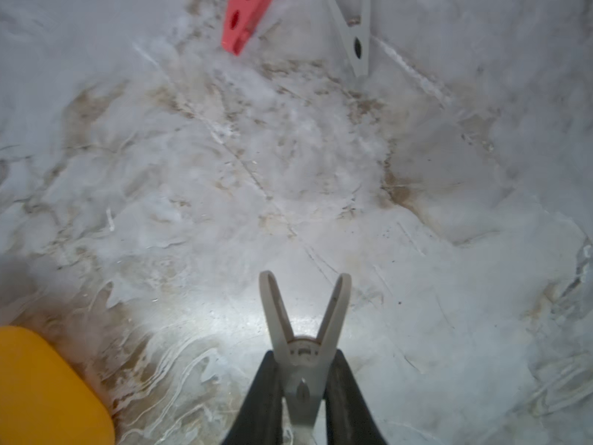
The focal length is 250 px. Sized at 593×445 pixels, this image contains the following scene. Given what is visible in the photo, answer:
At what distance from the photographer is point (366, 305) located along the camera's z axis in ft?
0.604

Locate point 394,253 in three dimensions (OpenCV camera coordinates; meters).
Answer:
(0.071, 0.020, 0.176)

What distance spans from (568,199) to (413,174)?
0.339 ft

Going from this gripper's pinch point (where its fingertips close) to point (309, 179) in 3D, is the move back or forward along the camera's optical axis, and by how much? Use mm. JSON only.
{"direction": "forward", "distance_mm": 80}

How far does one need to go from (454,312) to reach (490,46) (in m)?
0.166

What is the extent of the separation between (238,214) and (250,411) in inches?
5.21

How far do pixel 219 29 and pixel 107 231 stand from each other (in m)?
0.160

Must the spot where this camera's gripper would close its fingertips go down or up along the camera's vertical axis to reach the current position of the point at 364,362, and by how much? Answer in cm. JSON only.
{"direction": "down", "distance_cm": 5.0}

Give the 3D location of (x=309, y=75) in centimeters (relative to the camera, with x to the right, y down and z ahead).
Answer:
(0.9, -9.1, 16.6)

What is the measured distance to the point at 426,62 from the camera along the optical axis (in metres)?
0.157

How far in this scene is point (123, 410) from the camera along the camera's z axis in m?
0.219

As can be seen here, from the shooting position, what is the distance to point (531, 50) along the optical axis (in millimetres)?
150

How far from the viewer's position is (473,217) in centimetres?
16.8

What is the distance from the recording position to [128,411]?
8.61 inches

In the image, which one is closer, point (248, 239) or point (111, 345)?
point (248, 239)

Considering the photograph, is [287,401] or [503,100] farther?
[503,100]

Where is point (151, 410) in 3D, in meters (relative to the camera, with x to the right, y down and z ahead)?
(-0.122, 0.148, 0.216)

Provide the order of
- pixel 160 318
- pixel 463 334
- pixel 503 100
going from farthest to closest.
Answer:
pixel 160 318
pixel 463 334
pixel 503 100

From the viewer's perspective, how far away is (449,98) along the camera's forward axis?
15.9 cm

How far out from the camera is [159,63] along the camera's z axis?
17.5 centimetres

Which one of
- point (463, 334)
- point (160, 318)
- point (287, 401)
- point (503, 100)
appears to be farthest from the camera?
point (160, 318)

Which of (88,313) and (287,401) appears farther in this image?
(88,313)

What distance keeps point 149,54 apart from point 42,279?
0.612 feet

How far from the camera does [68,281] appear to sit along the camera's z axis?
207 millimetres

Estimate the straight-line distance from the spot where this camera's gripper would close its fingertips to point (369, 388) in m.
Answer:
0.132

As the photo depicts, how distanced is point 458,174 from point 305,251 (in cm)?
11.6

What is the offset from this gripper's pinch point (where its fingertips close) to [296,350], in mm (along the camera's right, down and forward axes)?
(-4, -10, -12)
